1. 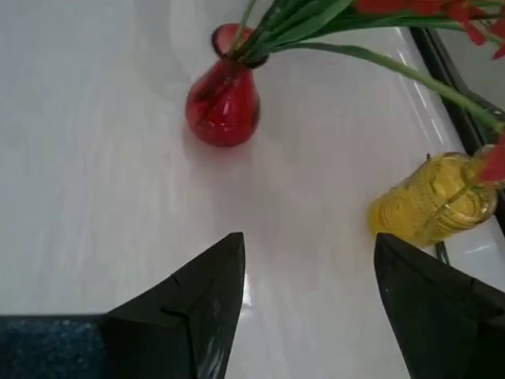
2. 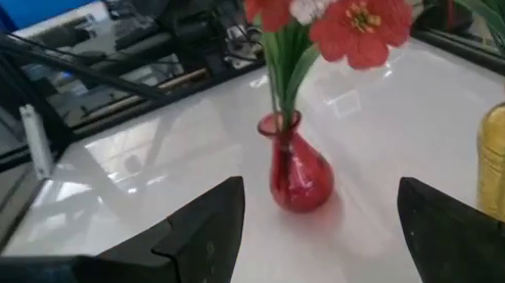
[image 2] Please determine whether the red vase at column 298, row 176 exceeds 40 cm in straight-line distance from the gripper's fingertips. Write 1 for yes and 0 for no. 0
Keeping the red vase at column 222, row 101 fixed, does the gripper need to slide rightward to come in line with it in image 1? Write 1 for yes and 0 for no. 0
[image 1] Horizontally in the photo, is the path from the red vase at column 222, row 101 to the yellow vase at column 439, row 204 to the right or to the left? right
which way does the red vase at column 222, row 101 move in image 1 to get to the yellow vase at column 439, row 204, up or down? down
